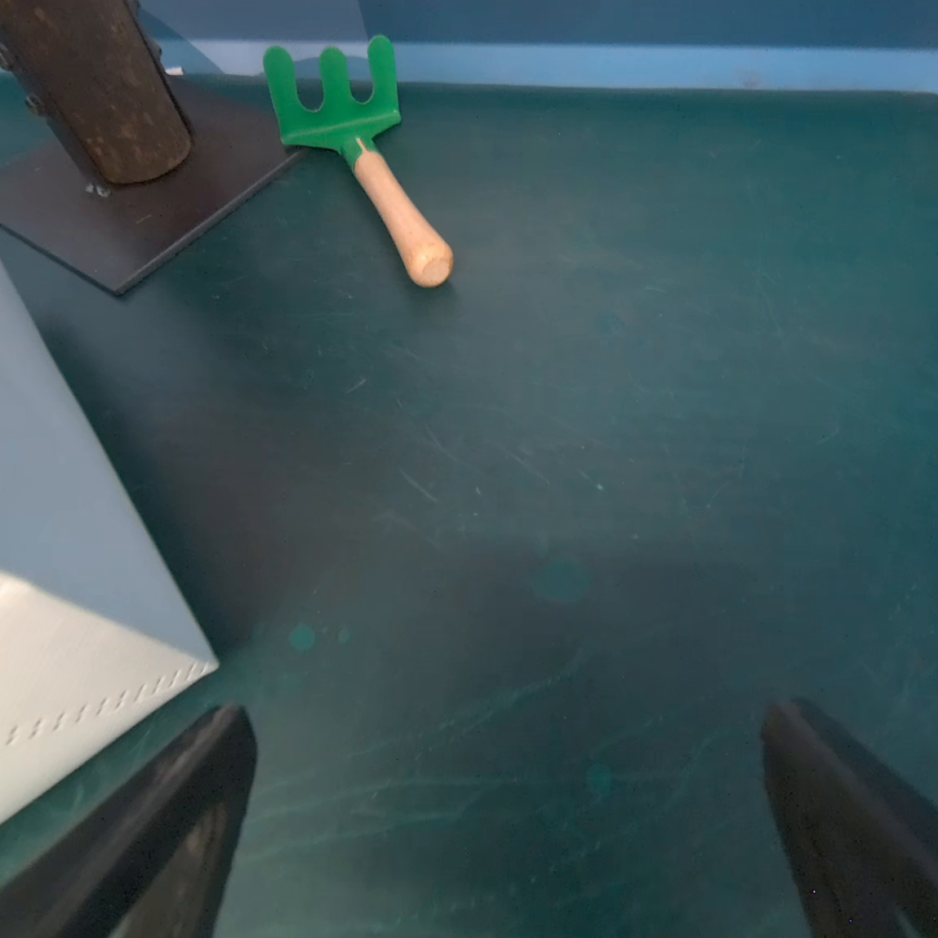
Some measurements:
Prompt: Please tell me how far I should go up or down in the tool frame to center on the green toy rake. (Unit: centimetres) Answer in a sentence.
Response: Go 10 cm up.

